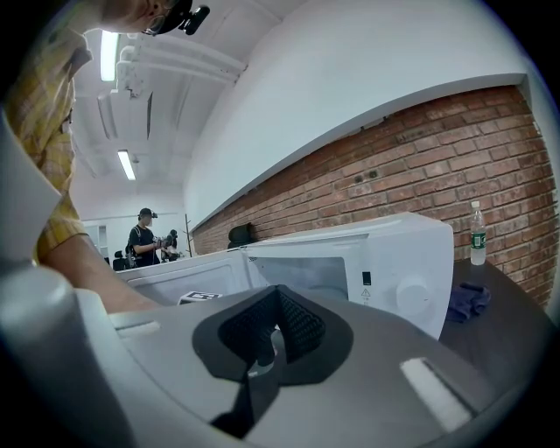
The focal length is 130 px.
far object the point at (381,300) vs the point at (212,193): The point at (212,193).
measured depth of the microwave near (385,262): 5.2 inches.
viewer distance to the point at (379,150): 18.9 inches.
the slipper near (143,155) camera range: Slipper not found.
